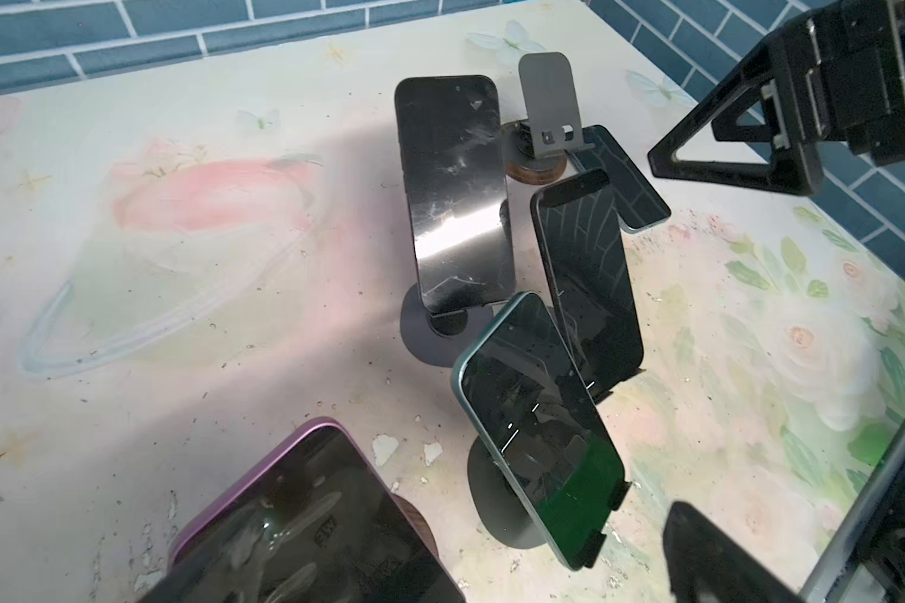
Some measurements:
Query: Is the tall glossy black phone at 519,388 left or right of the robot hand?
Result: Right
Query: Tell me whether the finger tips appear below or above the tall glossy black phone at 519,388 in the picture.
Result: Below
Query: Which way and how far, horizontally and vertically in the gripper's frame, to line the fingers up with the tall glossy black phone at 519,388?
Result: 32 mm to the right, 49 mm down
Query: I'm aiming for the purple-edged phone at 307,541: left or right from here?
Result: Left
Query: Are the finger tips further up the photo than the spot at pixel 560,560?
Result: Yes
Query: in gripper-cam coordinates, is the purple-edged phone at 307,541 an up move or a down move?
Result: Down
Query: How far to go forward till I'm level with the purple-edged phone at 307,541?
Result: 42 mm
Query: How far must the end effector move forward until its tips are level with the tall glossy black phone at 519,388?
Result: 104 mm
